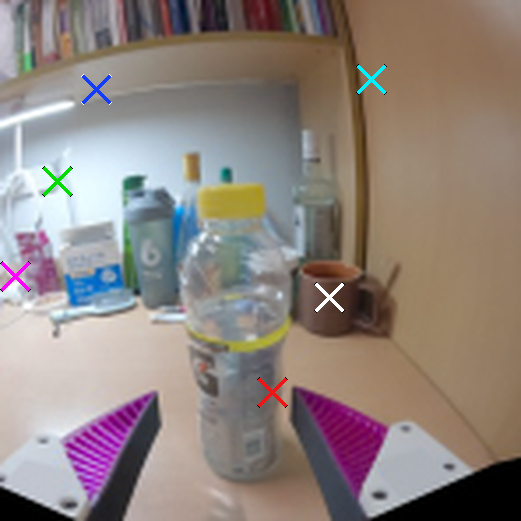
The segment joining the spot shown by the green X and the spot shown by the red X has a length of 84 cm.
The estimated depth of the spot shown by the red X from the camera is 20 cm.
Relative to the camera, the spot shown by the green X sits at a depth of 72 cm.
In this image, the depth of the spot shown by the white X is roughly 44 cm.
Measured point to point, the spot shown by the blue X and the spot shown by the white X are 62 cm apart.
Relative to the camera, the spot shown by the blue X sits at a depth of 52 cm.
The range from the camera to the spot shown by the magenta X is 61 cm.
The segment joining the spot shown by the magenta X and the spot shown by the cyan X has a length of 90 cm.
